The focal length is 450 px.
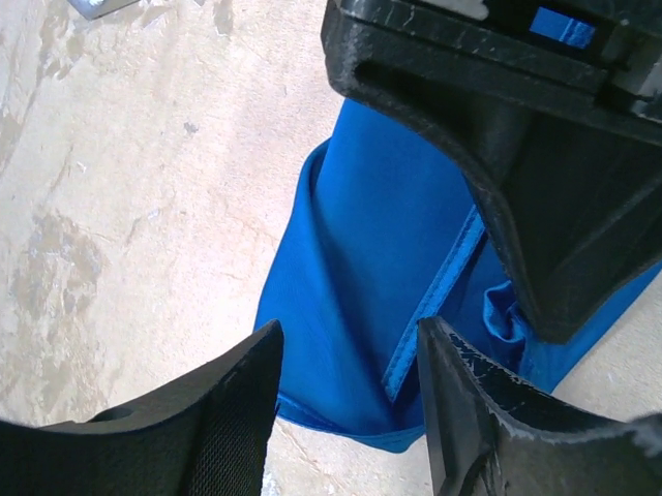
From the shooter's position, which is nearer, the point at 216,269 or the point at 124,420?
the point at 124,420

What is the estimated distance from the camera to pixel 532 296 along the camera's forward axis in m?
0.125

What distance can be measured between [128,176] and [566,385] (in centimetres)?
25.3

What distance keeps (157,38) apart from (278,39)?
8.7 cm

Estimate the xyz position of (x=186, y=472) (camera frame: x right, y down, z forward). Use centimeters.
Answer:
(-2.2, 3.5, 7.2)

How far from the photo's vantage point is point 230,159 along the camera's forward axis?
0.235 meters

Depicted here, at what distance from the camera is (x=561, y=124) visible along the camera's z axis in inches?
3.56

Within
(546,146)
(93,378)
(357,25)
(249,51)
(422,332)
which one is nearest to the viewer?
(357,25)

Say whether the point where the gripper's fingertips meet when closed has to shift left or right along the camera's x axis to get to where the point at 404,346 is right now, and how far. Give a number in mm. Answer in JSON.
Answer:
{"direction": "right", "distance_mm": 20}

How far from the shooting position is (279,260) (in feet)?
0.658

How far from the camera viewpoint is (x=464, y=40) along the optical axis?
0.229 feet

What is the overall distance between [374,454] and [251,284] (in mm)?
97

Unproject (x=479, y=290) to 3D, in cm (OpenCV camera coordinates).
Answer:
(5.6, 1.6, 16.3)

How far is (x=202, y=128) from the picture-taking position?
9.69 inches

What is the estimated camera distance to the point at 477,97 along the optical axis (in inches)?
3.28

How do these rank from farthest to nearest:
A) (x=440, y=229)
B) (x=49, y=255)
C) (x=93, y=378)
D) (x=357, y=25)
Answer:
(x=49, y=255), (x=93, y=378), (x=440, y=229), (x=357, y=25)

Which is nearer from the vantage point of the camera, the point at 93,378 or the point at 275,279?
the point at 275,279

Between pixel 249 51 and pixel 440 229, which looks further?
pixel 249 51

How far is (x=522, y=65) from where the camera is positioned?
0.072 meters

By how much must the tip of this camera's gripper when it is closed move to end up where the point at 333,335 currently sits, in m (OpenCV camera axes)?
(-0.007, 0.008, 0.027)

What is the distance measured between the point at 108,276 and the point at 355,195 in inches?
6.84

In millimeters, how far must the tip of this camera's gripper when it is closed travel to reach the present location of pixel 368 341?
31

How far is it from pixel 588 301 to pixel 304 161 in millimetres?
137

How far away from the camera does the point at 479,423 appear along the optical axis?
0.241 feet

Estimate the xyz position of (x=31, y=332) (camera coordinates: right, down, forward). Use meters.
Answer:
(-0.195, 0.055, 0.312)

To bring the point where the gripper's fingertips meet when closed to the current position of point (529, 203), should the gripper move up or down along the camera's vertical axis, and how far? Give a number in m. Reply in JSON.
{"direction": "up", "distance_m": 0.037}

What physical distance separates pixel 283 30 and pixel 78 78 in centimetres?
15.9
